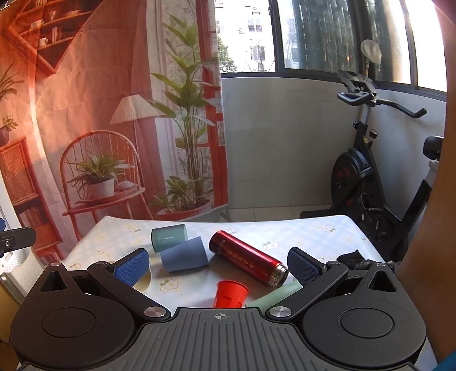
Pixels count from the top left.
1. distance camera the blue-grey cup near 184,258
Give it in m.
Looks like 0.465 m.
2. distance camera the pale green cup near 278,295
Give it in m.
Looks like 0.342 m.
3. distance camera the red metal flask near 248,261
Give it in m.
Looks like 0.447 m.
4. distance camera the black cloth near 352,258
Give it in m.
Looks like 0.456 m.
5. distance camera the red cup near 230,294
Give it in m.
Looks like 0.366 m.
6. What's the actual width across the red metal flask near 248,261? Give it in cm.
Close to 5.6 cm.
